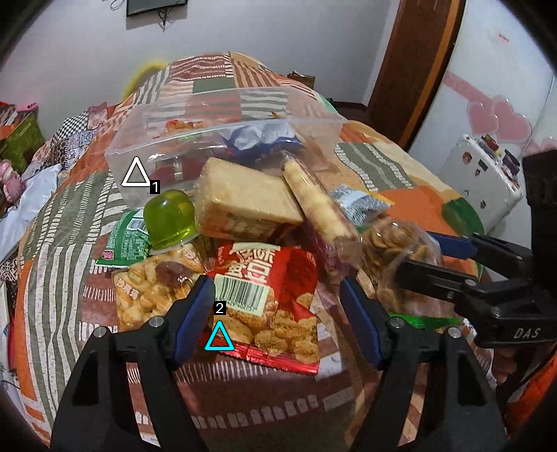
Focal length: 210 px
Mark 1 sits 166 mm from the camera.
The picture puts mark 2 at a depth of 103 mm.
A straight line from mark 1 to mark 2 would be 164 mm long.
